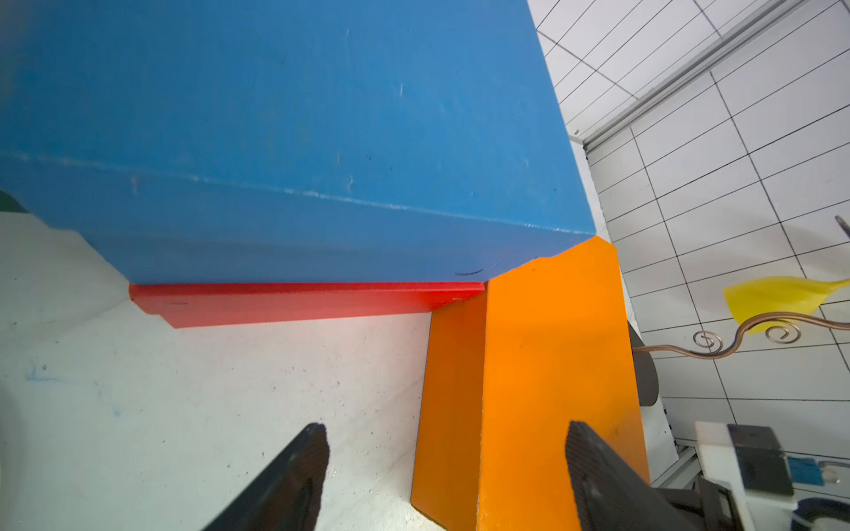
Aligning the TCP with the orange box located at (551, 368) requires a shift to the right.
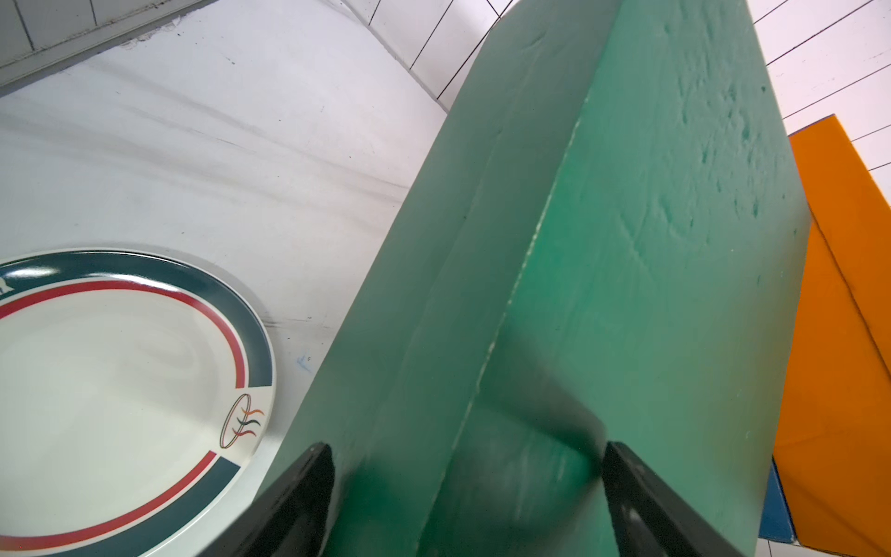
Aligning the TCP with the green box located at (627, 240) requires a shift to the right.
